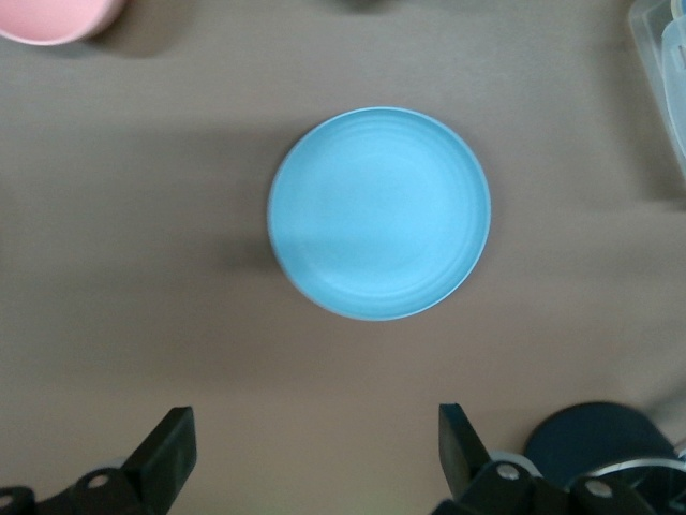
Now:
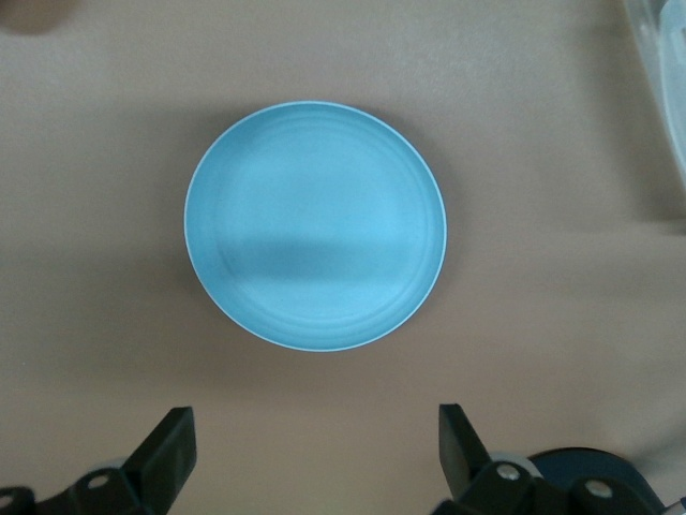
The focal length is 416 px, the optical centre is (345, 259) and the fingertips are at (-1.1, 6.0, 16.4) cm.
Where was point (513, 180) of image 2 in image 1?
[543, 169]
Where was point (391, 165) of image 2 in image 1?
[442, 159]
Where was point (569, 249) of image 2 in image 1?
[589, 225]
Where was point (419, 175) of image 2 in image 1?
[466, 166]
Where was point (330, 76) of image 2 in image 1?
[392, 87]
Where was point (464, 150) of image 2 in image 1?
[502, 145]
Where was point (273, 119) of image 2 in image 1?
[345, 124]
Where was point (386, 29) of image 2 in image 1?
[438, 48]
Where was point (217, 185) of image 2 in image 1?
[296, 181]
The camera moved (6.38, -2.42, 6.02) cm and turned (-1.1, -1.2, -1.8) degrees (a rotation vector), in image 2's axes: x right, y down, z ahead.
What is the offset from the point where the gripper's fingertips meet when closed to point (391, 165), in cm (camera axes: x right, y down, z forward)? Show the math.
In image 1: (442, 159)
Lens distortion: small
Without the rotation = (442, 159) rotated by (1.1, 1.2, 1.8) degrees = (455, 153)
Disparity in x = 455 - 391 = 64 px
Pixels from centre = 455 - 345 = 110 px
Depth = (focal length * move right - pixels from centre * move ahead) / disparity = (416 * 6.38 - 110 * 6.02) / 64 = (2654.08 - 662.2) / 64 = 1991.88 / 64 = 31.1 cm
Right of the camera = (x - centre x) * depth / focal length = (391 - 345) * 31.1 / 416 = 3.4 cm
Down from the camera = (y - centre y) * depth / focal length = (165 - 259) * 31.1 / 416 = -7.0 cm
Offset = (right, down, depth) - fingertips = (3.4, -7.0, 31.1) - (-1.1, 6.0, 16.4) = (4.5, -13.0, 14.7) cm
Between the fingers? no
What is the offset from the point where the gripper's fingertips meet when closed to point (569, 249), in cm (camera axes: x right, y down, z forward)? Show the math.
In image 1: (589, 225)
Lens distortion: small
Without the rotation = (589, 225) rotated by (1.1, 1.2, 1.8) degrees = (602, 224)
Disparity in x = 602 - 569 = 33 px
Pixels from centre = 602 - 345 = 257 px
Depth = (focal length * move right - pixels from centre * move ahead) / disparity = (416 * 6.38 - 257 * 6.02) / 33 = (2654.08 - 1547.14) / 33 = 1106.94 / 33 = 33.5 cm
Right of the camera: about 18.2 cm
Down from the camera: about -0.8 cm
Offset = (right, down, depth) - fingertips = (18.2, -0.8, 33.5) - (-1.1, 6.0, 16.4) = (19.3, -6.8, 17.1) cm
Between the fingers? no
